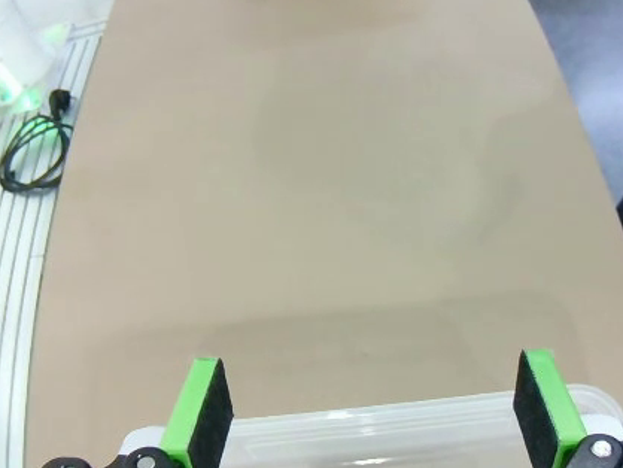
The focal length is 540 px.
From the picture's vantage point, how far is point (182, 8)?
0.726 meters

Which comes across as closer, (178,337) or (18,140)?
(178,337)

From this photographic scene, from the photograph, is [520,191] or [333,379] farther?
[520,191]

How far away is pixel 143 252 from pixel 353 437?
0.983 feet

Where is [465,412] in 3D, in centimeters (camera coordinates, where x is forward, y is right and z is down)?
(32.7, 9.7, 11.5)

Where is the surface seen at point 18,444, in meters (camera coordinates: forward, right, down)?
(0.595, -0.382, 0.271)

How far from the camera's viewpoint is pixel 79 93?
0.878m

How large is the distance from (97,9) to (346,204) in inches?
76.26

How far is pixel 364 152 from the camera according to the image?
551 mm

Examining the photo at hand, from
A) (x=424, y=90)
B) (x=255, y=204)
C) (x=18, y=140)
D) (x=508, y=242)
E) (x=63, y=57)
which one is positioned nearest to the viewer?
(x=508, y=242)

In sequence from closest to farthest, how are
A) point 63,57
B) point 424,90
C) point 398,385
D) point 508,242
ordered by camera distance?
point 398,385, point 508,242, point 424,90, point 63,57

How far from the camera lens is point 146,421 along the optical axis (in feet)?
1.490

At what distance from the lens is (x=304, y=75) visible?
2.029ft

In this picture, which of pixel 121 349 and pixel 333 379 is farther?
pixel 121 349

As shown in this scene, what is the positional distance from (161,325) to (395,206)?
250 millimetres

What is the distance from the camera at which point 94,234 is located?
22.03 inches

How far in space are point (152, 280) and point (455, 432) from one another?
320 millimetres

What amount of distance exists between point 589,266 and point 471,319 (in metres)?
0.124

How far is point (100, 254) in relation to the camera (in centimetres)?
54.6

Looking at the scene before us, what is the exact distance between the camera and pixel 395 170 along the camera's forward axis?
535 mm

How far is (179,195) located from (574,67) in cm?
167.7

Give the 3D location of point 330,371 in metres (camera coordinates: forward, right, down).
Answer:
(0.451, 0.014, 0.117)

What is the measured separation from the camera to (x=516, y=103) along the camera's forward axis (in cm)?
55.1
